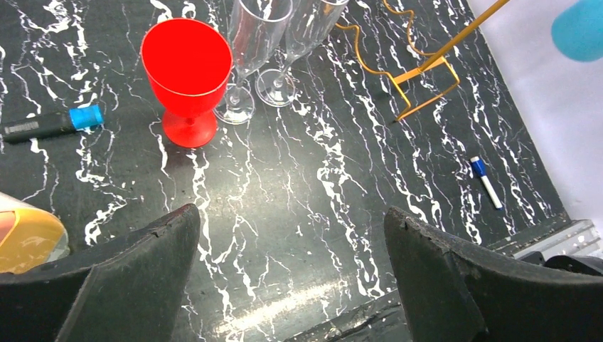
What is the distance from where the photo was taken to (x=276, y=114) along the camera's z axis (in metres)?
0.49

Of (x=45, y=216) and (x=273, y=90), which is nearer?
(x=45, y=216)

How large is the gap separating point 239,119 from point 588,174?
0.73 metres

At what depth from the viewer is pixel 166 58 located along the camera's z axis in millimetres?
320

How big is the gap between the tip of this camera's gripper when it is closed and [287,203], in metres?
0.31

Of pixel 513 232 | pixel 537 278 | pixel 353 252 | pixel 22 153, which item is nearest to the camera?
pixel 537 278

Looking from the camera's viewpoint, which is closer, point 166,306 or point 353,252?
point 166,306

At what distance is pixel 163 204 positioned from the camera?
40.4 cm

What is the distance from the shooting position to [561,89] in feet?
2.14

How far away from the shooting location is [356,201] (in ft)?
1.63

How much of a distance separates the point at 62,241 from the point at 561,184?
90.3 centimetres

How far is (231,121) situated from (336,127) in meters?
0.18

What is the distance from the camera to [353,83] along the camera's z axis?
0.56 m

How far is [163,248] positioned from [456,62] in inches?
29.19

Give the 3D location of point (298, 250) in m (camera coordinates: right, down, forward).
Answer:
(0.003, 0.111, 0.446)

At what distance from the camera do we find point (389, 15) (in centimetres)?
64.1

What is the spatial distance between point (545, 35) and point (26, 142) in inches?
37.48

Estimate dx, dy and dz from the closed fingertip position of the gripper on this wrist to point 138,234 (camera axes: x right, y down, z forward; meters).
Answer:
(-0.050, 0.003, -0.047)

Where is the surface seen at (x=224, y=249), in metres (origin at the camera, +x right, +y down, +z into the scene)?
(-0.096, 0.102, 0.414)

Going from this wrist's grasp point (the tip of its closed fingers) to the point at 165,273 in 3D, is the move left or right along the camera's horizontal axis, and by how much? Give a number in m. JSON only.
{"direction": "left", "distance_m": 0.044}

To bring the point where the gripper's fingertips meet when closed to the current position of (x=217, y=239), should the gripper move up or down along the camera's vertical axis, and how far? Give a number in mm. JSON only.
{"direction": "down", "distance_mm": 71}

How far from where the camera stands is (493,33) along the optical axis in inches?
29.35

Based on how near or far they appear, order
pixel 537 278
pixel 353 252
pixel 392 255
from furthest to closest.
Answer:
pixel 353 252
pixel 392 255
pixel 537 278

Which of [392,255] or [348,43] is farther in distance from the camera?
[348,43]

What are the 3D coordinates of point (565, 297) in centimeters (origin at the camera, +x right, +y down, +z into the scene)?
(4.4, 2.0, 5.0)

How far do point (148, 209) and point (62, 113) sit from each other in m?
0.16

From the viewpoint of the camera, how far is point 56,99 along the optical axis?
0.40 m
